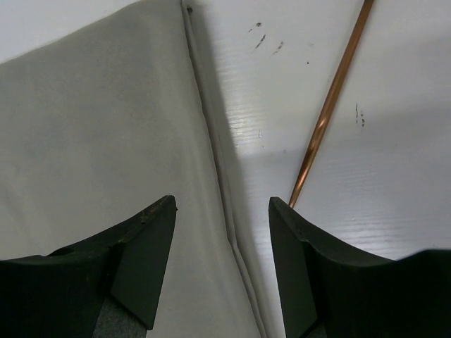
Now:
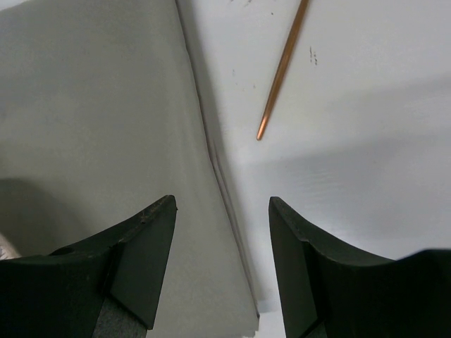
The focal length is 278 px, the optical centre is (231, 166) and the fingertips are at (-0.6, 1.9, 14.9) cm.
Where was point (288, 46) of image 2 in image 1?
[328, 104]
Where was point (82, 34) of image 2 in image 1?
[88, 90]
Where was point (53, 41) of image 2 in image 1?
[59, 97]
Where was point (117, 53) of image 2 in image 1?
[126, 111]
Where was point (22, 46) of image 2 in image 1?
[29, 102]
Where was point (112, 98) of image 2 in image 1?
[123, 158]
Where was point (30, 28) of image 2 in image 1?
[35, 83]
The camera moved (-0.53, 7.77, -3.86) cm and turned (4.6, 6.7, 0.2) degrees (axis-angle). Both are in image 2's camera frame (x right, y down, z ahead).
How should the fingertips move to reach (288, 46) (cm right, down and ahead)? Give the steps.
Same point in image 1: (328, 104)
Lens distortion: small
Corrected for the turn = (328, 104) rotated by (-4.6, -6.7, -0.2) degrees = (292, 128)
Disparity in y = 128 - 46 = 82 px
Pixels from centre = 128 - 166 = -38 px
Depth = (focal length · move down - pixels from centre · move ahead) / disparity = (278 · 7.77 - (-38) · (-3.86)) / 82 = (2160.06 - 146.68) / 82 = 2013.38 / 82 = 24.6 cm
Right of the camera ≈ 5.1 cm
Down from the camera ≈ -10.8 cm
Offset = (right, down, depth) - fingertips = (5.1, -10.8, 24.6) - (-0.6, 1.9, 14.9) = (5.7, -12.7, 9.7) cm
Would the fingertips close on that exact spot? no
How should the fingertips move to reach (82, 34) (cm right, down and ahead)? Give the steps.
Same point in image 1: (88, 90)
Lens distortion: small
Corrected for the turn = (88, 90) rotated by (-4.6, -6.7, -0.2) degrees = (47, 110)
Disparity in y = 110 - 34 = 76 px
Pixels from centre = 110 - 166 = -56 px
Depth = (focal length · move down - pixels from centre · move ahead) / disparity = (278 · 7.77 - (-56) · (-3.86)) / 76 = (2160.06 - 216.16) / 76 = 1943.9 / 76 = 25.6 cm
Right of the camera ≈ -14.1 cm
Down from the camera ≈ -12.3 cm
Offset = (right, down, depth) - fingertips = (-14.1, -12.3, 25.6) - (-0.6, 1.9, 14.9) = (-13.5, -14.2, 10.7) cm
Would the fingertips close on that exact spot? no
